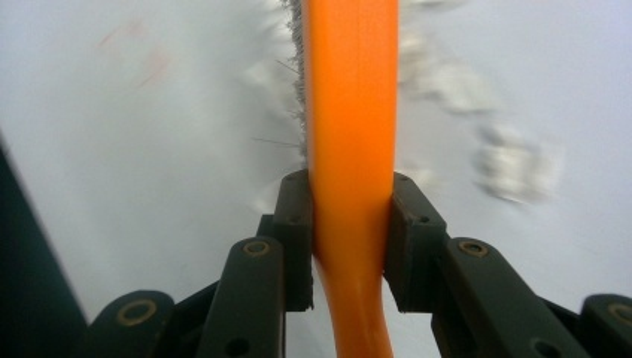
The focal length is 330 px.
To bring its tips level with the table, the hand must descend 8cm.
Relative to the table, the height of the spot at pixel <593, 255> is 0cm.
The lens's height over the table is 19cm.
